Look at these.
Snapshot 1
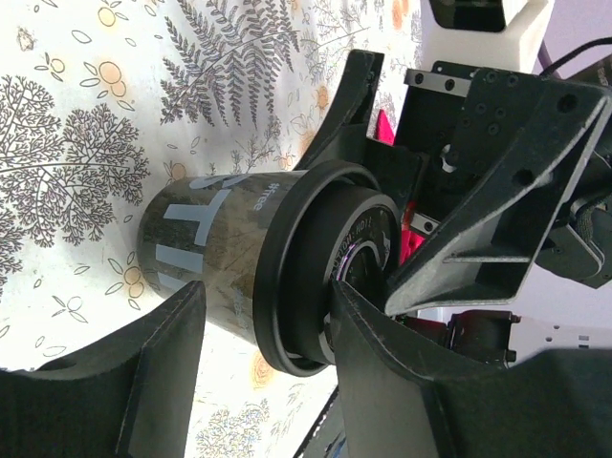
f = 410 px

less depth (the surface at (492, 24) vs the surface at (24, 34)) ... the surface at (24, 34)
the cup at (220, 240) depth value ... 16 cm
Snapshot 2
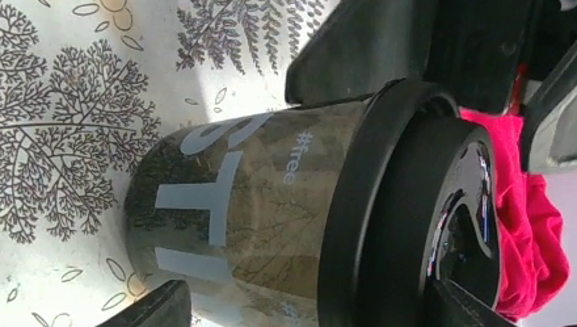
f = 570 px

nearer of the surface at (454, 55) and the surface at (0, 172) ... the surface at (0, 172)
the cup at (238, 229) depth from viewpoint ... 15 cm
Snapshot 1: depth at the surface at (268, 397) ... 32 cm
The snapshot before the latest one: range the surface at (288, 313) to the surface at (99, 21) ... 15 cm
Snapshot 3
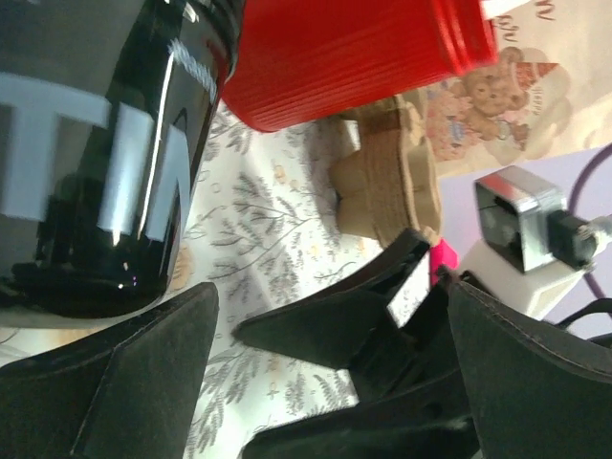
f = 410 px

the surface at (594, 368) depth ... 6 cm
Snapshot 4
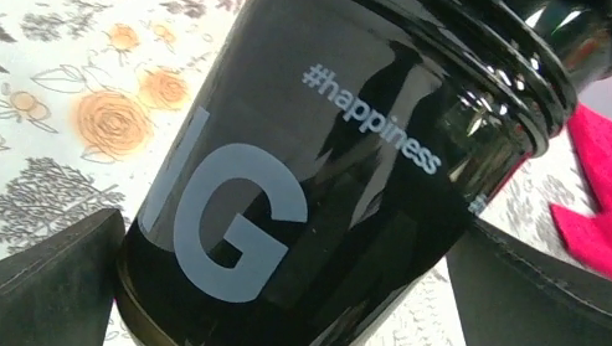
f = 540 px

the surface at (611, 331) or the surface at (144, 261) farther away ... the surface at (144, 261)
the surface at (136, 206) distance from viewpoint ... 26 cm
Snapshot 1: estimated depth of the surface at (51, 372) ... 6 cm
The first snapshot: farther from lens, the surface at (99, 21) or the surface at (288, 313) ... the surface at (99, 21)
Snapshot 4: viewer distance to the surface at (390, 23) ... 10 cm
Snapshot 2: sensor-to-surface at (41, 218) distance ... 17 cm
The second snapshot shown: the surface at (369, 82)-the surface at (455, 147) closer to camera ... the surface at (455, 147)
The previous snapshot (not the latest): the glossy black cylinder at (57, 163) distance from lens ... 10 cm
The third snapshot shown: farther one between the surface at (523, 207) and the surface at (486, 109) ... the surface at (486, 109)
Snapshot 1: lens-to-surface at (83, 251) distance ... 17 cm
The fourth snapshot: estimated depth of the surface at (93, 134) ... 26 cm
